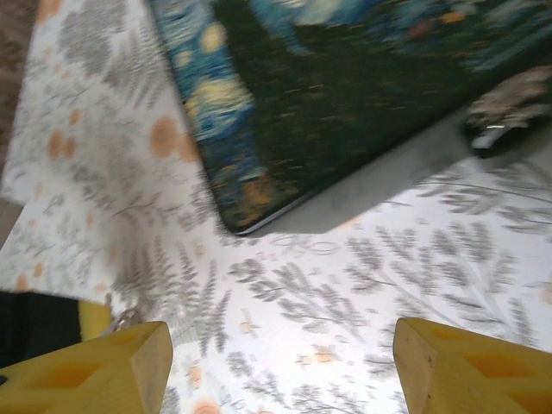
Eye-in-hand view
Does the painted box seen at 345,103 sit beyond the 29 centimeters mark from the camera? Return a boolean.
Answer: false
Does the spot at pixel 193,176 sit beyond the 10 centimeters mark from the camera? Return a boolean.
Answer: true
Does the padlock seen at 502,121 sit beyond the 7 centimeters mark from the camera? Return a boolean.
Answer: true
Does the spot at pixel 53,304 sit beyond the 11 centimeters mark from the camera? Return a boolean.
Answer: true
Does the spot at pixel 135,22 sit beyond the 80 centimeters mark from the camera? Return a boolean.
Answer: false
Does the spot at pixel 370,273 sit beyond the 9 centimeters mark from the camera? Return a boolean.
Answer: true
